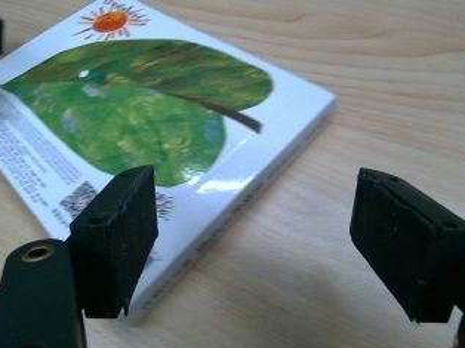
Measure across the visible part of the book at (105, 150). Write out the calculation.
Actual size ≈ 13.0 cm
Edge pixels: (38, 218), (216, 40)
Size in pixels = sqrt((216 - 38)^2 + (218 - 40)^2) = 252 px
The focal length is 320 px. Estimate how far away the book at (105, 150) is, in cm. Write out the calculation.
Distance from the camera = focal length * actual size / size in pixels = 320 * 13.0 / 252 = 16.5 cm
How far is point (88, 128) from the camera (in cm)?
16.2
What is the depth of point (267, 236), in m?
0.132
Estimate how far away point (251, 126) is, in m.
0.148
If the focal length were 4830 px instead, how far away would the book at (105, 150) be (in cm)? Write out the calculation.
Distance from the camera = focal length * actual size / size in pixels = 4830 * 13.0 / 252 = 249.2 cm
